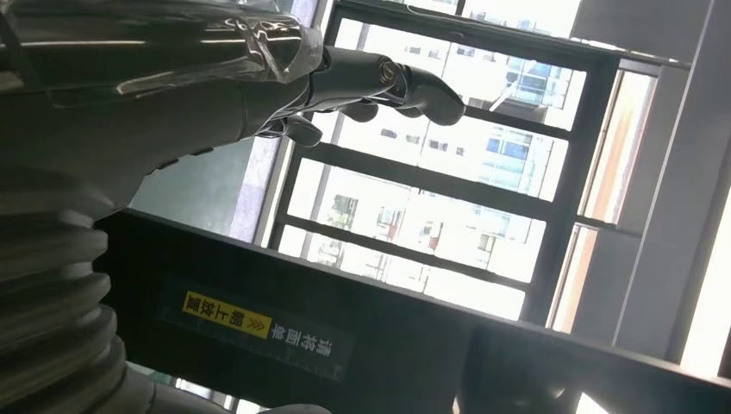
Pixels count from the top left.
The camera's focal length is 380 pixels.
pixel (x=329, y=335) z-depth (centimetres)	35.6
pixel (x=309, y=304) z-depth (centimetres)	36.0
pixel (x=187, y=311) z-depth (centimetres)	37.4
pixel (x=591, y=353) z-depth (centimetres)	32.0
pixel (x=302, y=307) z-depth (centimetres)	36.0
